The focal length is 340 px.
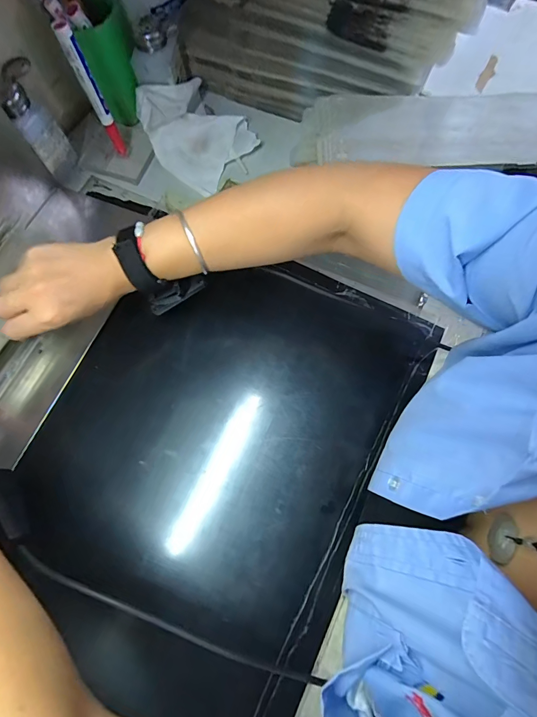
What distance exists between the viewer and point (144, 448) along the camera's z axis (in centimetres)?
35.8

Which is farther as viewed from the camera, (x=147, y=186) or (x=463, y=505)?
(x=147, y=186)

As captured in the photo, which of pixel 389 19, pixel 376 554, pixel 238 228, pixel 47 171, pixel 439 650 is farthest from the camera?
pixel 47 171

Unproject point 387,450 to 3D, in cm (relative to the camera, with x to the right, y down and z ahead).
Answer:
(10.5, 8.1, 30.2)

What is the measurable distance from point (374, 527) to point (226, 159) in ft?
1.57

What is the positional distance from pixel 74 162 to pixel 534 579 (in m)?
0.64

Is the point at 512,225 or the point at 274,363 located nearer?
the point at 512,225

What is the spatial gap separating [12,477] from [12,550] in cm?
6.8

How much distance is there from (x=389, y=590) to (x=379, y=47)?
52.4 centimetres

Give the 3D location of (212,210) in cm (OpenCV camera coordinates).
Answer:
(-4.7, -12.5, 28.8)

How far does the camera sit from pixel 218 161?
47.2 centimetres

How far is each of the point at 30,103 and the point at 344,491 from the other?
58.5 centimetres

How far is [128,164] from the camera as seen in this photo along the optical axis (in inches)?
18.63

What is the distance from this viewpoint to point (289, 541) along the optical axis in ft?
1.07

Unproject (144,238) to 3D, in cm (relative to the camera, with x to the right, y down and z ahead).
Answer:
(-11.1, -10.7, 30.3)

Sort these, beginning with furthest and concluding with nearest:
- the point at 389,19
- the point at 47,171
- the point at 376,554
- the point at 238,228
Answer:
the point at 47,171 → the point at 389,19 → the point at 238,228 → the point at 376,554

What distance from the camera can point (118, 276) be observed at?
1.049 feet

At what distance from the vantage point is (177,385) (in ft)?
1.24

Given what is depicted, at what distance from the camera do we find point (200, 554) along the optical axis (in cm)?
32.3

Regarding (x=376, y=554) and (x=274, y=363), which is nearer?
(x=376, y=554)

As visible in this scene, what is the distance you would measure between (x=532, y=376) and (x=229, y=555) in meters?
0.29

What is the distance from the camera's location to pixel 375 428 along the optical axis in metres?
0.36

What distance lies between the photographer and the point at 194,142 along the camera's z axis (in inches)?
18.27
